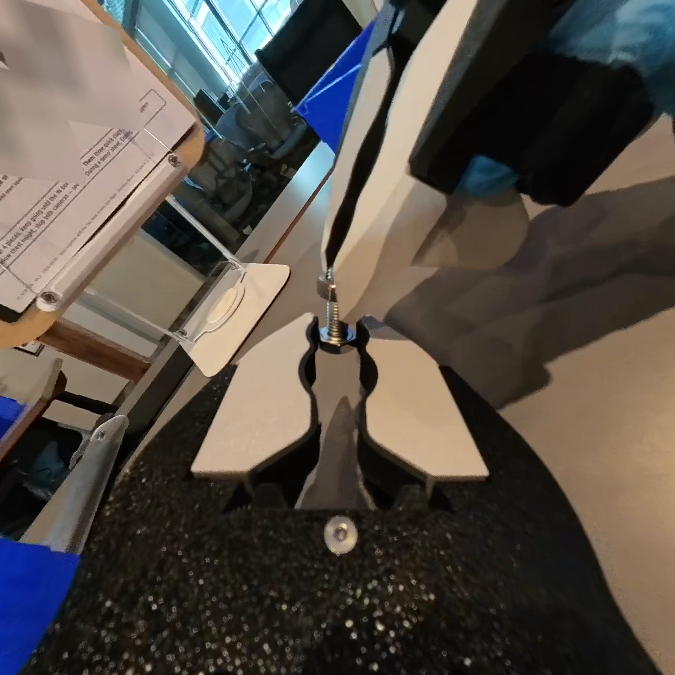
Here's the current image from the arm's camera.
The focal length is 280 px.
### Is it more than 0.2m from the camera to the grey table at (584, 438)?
no

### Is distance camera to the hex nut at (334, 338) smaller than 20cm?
yes

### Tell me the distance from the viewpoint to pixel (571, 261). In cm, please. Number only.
15.0

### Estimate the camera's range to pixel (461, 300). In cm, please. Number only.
17.9

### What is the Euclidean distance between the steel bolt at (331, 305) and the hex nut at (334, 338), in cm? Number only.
1.5

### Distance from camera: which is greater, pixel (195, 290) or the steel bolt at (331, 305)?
pixel (195, 290)

